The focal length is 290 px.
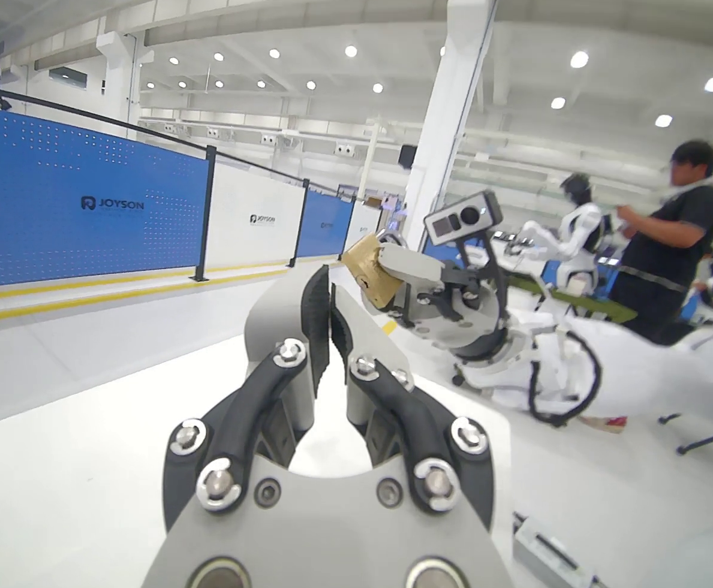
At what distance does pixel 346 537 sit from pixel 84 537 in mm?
360

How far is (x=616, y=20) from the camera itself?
10.772ft

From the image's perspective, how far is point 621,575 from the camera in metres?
0.96

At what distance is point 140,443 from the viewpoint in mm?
345

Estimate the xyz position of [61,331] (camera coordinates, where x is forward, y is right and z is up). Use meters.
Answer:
(1.442, -1.670, -0.213)

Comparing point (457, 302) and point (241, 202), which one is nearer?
point (457, 302)

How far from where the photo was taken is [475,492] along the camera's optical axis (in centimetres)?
7.5

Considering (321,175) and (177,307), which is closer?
(177,307)

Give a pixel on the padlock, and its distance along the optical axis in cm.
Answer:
(373,273), 26.0 cm

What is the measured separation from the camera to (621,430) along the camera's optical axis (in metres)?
1.98

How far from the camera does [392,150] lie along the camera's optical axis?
653.8 cm

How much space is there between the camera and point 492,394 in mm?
1982

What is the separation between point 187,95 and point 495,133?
25.298 ft

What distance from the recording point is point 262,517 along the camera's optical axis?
6.4 cm

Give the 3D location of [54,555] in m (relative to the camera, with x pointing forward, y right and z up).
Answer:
(0.208, -0.273, -0.239)

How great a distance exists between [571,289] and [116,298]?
3.42 meters

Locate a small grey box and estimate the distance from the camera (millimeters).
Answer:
[551,555], 903 millimeters

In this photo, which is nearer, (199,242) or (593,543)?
(593,543)

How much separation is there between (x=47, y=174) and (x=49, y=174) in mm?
12
